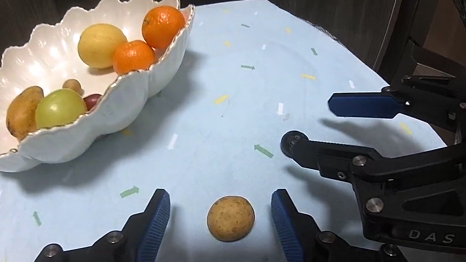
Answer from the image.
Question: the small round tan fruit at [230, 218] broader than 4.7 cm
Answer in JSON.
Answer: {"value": false}

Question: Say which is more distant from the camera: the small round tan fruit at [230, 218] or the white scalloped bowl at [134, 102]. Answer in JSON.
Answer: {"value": "white scalloped bowl"}

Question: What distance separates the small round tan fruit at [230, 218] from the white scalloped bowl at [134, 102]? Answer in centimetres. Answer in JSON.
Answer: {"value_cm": 9.4}

